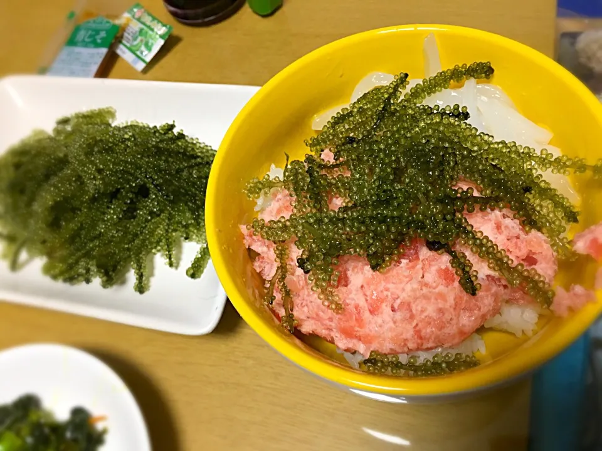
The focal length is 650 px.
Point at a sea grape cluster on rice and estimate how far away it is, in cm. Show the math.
Pixel: (420, 366)
Edge pixels: (364, 365), (478, 364)
Span in pixels = sqrt((478 - 364)^2 + (365 - 364)^2) = 114 px
True span: about 4.3 cm
Distance = focal length * true span / span in pixels = 650 * 4.3 / 114 = 24.5 cm
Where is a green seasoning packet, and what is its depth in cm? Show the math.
Pixel: (85, 49)
Edge pixels: (59, 75), (111, 21)
Span in pixels = sqrt((111 - 59)^2 + (75 - 21)^2) = 75 px
True span: about 5.0 cm
Distance = focal length * true span / span in pixels = 650 * 5.0 / 75 = 43.3 cm
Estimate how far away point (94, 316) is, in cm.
33.4
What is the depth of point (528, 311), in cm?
25.6
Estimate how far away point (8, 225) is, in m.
0.375
